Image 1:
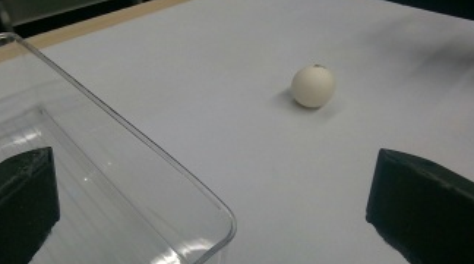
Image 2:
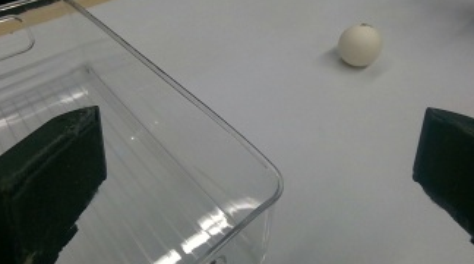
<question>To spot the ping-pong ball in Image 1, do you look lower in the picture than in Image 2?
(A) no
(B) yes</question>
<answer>(B) yes</answer>
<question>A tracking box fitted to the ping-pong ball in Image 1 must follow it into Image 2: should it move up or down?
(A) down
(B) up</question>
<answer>(B) up</answer>
